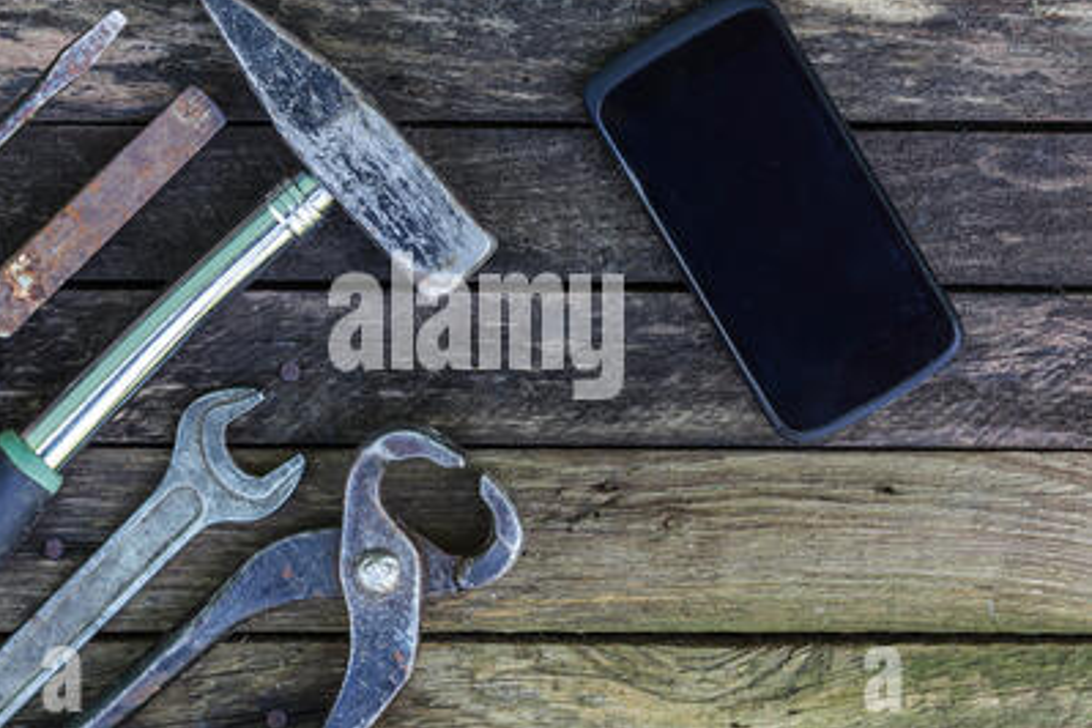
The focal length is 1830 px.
* **sensor-to-chisel blade at (64, 244) distance:** 57 cm
* **distance from camera to the black smartphone at (773, 214):** 58 cm
* **camera depth of the rusty hand tool at (346, 573):** 58 cm
* **distance from camera to point (124, 562):** 59 cm
* **point (931, 433) distance to camera:** 61 cm
* **sensor-to-point (953, 286) distance:** 61 cm
* **point (573, 171) camera distance:** 60 cm
* **dist the black smartphone at (773, 214) to the chisel blade at (64, 244):** 22 cm
